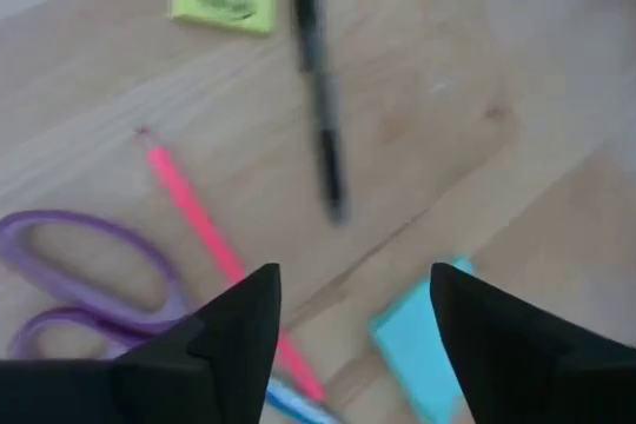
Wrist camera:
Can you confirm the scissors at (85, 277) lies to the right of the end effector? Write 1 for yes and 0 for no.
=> 0
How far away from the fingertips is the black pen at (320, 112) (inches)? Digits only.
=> 5
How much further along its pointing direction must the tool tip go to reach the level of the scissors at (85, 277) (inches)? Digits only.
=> 2
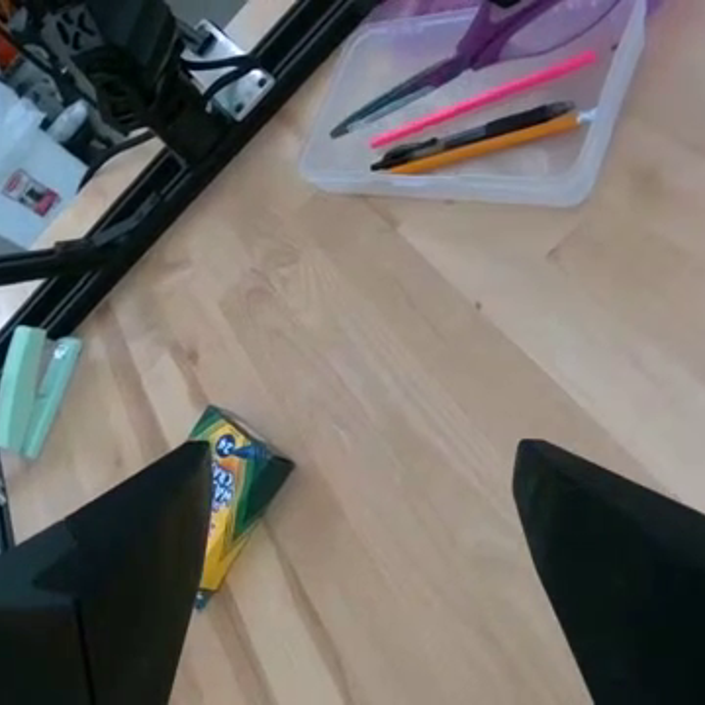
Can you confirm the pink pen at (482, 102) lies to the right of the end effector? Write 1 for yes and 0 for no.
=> 1
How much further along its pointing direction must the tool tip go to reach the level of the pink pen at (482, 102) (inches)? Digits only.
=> 15
